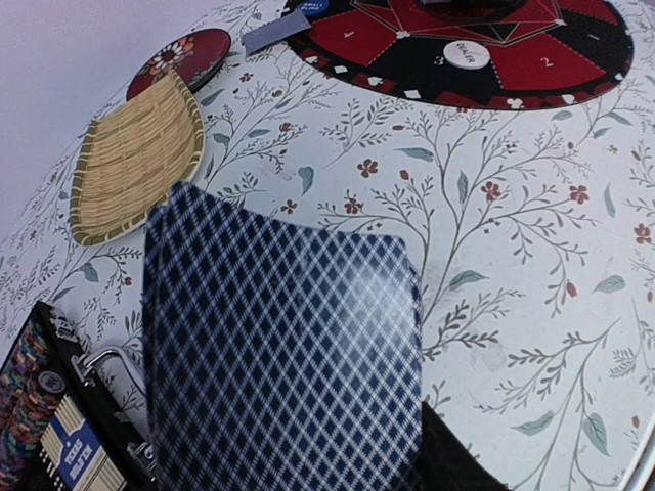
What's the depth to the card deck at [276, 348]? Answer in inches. 2.5
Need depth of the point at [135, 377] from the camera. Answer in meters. 0.224
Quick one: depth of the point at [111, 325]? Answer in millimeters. 260
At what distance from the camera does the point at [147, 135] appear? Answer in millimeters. 336
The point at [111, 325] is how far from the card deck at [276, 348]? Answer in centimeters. 27.1
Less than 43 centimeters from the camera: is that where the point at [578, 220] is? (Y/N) Y
